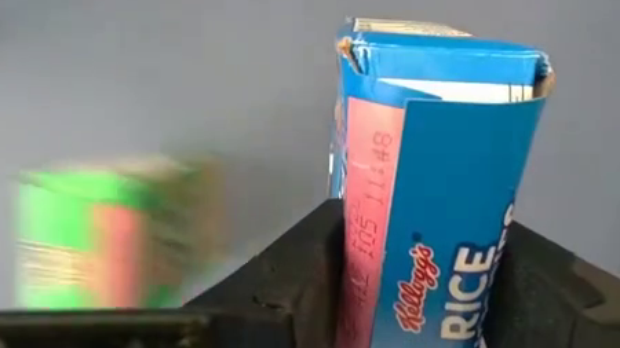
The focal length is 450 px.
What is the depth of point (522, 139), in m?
0.068
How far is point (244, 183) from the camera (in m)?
0.313
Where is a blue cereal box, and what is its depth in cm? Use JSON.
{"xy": [442, 94], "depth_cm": 6.5}
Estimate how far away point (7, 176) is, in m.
0.305
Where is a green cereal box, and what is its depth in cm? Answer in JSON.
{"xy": [120, 220], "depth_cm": 18.7}
